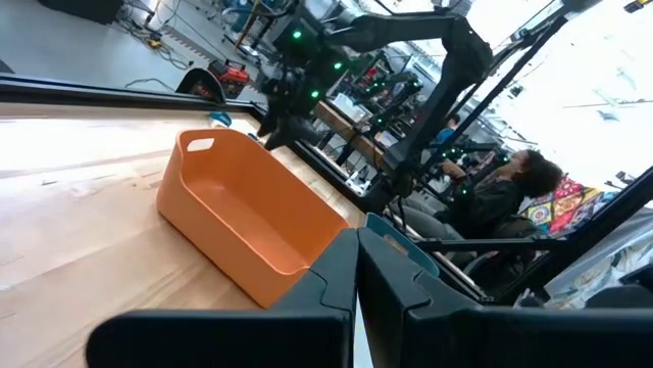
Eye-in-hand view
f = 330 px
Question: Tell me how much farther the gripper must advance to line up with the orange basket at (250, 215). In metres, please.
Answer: 0.297 m

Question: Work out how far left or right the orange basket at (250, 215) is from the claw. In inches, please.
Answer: 4.5 in left

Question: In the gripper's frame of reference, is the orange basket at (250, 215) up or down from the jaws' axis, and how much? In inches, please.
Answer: 5.0 in down

